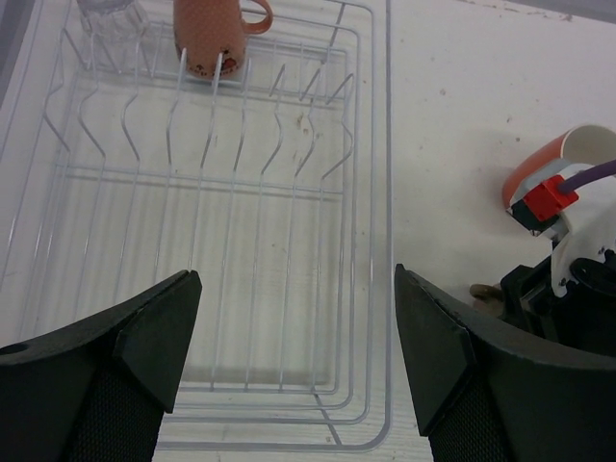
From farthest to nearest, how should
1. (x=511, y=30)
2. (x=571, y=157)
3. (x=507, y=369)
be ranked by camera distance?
(x=511, y=30) > (x=571, y=157) > (x=507, y=369)

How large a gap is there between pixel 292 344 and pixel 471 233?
22.8cm

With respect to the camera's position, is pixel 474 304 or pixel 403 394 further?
pixel 474 304

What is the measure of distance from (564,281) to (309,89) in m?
0.312

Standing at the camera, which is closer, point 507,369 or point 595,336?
point 507,369

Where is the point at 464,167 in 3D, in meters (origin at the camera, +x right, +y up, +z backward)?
(0.174, 0.076, -0.432)

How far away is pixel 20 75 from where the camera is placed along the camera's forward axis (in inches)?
14.66

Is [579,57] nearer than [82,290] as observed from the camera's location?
No

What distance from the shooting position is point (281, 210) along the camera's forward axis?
38.7 centimetres

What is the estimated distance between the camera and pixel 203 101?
0.402 meters

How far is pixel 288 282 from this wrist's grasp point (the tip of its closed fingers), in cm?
22.4

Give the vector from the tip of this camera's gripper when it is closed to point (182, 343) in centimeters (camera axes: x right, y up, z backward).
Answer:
(-3.9, -1.4, 1.6)

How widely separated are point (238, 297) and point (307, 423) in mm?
133

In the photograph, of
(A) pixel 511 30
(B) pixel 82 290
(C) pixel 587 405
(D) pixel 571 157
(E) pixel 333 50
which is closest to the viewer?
(C) pixel 587 405

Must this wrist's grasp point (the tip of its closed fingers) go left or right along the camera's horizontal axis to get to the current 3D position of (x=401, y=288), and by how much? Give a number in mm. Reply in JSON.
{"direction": "right", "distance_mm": 40}

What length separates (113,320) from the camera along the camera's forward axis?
0.099 metres

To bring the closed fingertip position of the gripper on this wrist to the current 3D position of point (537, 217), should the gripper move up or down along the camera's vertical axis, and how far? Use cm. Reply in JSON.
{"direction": "up", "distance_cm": 3.5}

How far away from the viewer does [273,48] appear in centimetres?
42.8

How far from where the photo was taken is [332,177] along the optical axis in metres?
0.404

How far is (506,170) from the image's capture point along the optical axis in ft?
1.443

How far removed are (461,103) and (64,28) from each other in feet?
1.480

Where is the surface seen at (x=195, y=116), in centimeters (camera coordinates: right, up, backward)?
(-12.5, 12.4, -39.7)

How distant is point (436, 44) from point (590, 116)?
8.68 inches

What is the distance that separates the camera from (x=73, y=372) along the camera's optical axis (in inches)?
2.91

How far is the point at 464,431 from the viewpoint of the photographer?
0.080 m

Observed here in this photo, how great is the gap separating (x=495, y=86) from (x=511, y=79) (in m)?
0.028

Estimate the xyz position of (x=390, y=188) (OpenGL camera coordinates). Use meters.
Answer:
(0.071, 0.042, -0.348)
